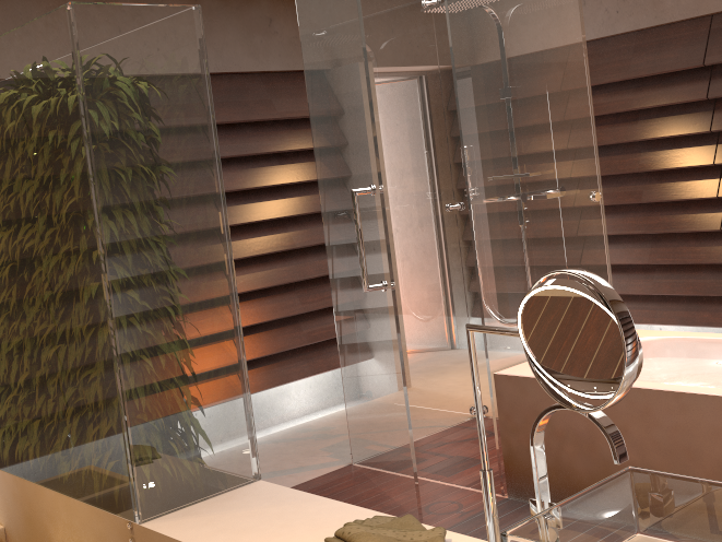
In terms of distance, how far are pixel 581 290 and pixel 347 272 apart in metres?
2.99

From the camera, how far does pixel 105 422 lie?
2.29 metres

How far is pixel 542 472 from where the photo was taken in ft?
5.15

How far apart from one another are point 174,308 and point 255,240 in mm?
3197

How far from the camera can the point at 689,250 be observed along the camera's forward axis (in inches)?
230

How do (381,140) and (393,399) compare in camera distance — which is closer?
(393,399)

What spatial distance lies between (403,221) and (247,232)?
1096mm

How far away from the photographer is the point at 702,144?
18.7 ft

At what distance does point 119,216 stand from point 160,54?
41cm

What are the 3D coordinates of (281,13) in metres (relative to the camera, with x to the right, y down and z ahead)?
(-0.47, -1.53, 5.66)

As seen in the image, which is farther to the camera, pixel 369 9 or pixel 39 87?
pixel 369 9

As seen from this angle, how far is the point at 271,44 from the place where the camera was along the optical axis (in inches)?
221

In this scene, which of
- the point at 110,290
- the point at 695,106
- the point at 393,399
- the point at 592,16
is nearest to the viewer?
the point at 110,290

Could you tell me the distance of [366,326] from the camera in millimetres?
4033

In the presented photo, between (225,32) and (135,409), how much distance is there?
3579mm

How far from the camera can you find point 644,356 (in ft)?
13.8

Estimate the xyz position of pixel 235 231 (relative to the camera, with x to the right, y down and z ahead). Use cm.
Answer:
(-71, -23, 544)

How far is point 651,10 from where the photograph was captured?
5.79 meters

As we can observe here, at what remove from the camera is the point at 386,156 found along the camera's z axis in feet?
15.5

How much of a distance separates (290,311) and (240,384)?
125 inches

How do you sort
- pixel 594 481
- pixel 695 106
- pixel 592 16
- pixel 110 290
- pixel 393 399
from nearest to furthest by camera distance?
pixel 110 290, pixel 594 481, pixel 393 399, pixel 695 106, pixel 592 16

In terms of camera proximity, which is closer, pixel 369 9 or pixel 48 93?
pixel 48 93

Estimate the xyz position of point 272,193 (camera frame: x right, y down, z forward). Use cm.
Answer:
(-52, -45, 561)
